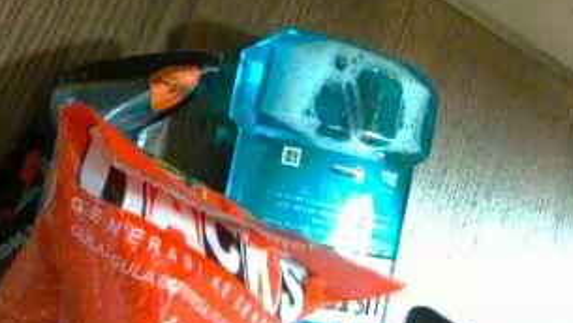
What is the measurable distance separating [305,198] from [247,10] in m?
0.079

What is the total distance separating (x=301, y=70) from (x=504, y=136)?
133 millimetres

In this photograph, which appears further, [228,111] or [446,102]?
[446,102]

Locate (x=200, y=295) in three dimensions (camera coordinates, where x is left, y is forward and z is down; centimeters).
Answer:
(1.8, 12.5, 2.7)

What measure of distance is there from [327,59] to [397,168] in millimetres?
47

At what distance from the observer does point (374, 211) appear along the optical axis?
0.223 m

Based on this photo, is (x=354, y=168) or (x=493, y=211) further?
(x=493, y=211)

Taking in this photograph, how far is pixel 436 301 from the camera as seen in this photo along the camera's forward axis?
283mm

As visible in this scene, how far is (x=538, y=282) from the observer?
1.023ft

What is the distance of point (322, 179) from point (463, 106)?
10.6 centimetres

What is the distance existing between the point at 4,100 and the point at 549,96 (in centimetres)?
25.0

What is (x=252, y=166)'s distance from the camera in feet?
0.684

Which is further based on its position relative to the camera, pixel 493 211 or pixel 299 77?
pixel 493 211

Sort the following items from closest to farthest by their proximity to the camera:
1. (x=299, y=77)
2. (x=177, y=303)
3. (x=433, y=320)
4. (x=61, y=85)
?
(x=433, y=320), (x=177, y=303), (x=61, y=85), (x=299, y=77)

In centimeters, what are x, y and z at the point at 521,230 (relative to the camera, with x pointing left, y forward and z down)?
(-10.5, 30.7, 3.0)

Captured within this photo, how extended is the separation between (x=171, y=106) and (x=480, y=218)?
0.548ft

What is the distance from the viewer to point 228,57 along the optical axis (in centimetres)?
23.2

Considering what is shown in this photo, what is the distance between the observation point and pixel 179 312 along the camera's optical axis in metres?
0.124

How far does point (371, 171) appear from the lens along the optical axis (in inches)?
8.67

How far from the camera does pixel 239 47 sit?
235mm

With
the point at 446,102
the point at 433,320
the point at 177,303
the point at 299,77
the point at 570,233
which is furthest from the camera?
the point at 570,233

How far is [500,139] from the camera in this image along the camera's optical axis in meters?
0.301

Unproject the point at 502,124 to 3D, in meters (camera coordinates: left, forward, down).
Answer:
(-0.097, 0.301, -0.018)
